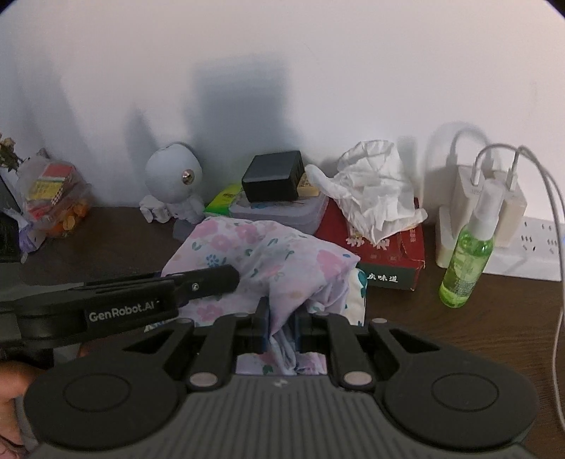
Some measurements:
Query: How far is pixel [233, 226] from pixel [185, 277] in m? Number only.
Result: 0.056
Query: How much further from the lens than pixel [185, 277] is pixel [403, 126] in m? Number only.
Result: 0.077
Query: What's the range from the camera to pixel [195, 177] in m? Number only.
Result: 0.338
Query: Along the viewing direction, how far away is pixel [427, 143] in m? Number only.
Result: 0.220
Query: Range to pixel [272, 14] in m? Number only.
Result: 0.180
Query: Could you estimate how far pixel [206, 80] is from the camera in m? Number only.
Result: 0.259
